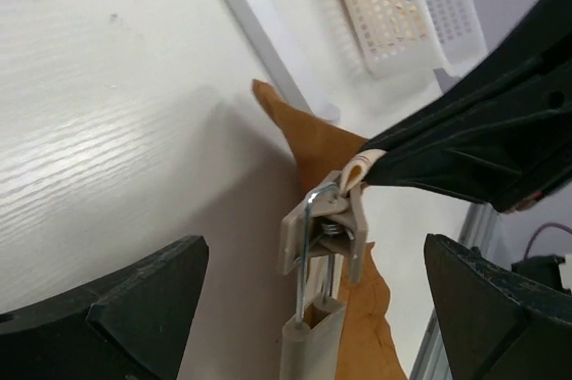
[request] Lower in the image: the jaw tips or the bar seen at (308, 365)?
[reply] the bar seen at (308, 365)
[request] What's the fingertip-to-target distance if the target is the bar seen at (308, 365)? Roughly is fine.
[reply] 2 in
